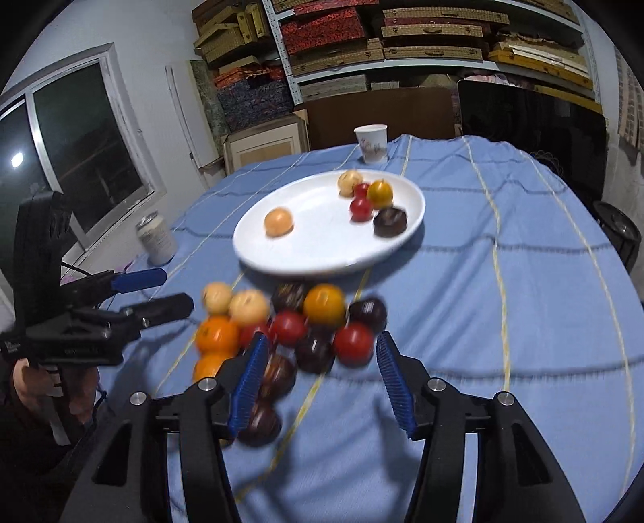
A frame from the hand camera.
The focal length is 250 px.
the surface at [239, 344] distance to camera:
8.1 inches.
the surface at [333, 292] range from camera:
8.1 inches.
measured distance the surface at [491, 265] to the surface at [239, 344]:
10.3 inches.
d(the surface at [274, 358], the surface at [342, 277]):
4.6 inches.
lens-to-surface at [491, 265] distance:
8.6 inches.
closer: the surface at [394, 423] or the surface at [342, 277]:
The surface at [394, 423].
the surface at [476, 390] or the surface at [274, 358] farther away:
The surface at [274, 358].
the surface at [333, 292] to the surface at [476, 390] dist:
5.5 inches.
